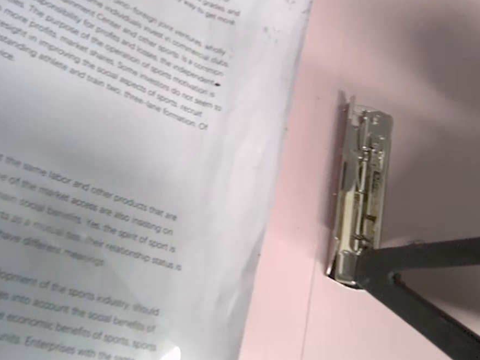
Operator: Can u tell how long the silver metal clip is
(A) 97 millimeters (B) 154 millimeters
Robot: (A)
